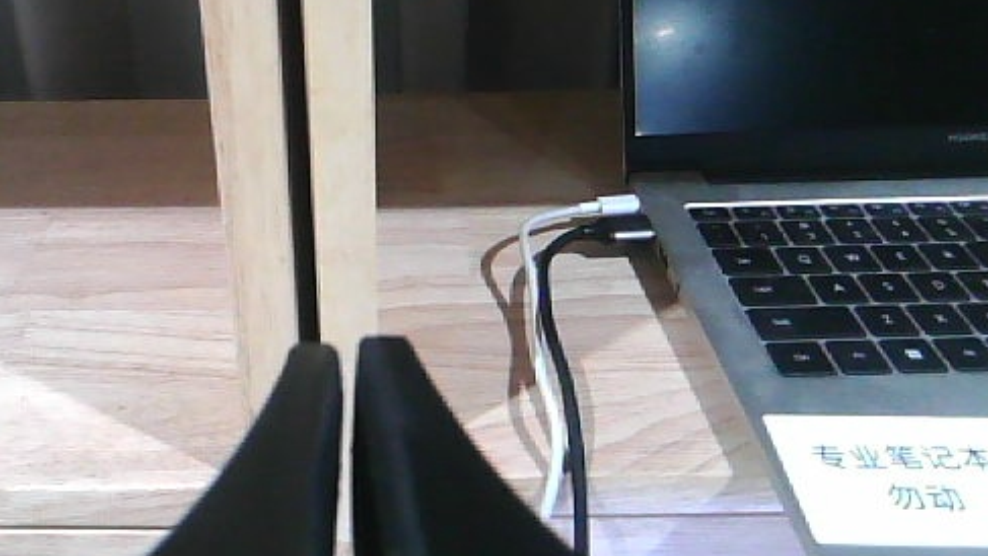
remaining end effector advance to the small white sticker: 145 mm.
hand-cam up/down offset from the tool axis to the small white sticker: Down 130 mm.
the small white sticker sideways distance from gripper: Right 160 mm.
